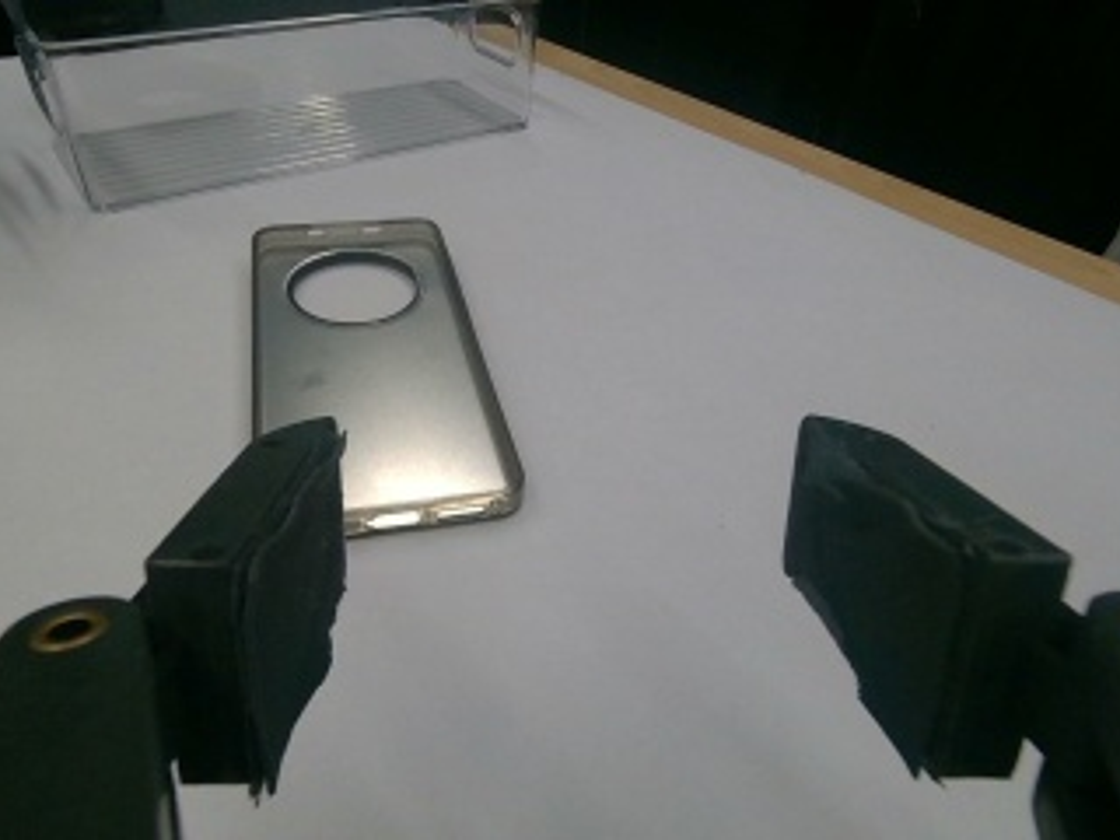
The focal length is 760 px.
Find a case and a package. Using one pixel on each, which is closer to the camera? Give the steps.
Case: at (365, 376), depth ≈ 27.2 cm
Package: at (271, 82), depth ≈ 36.2 cm
Depths: 27.2 < 36.2
Answer: case
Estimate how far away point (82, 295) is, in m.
0.300
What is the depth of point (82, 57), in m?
0.312
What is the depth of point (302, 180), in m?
0.390
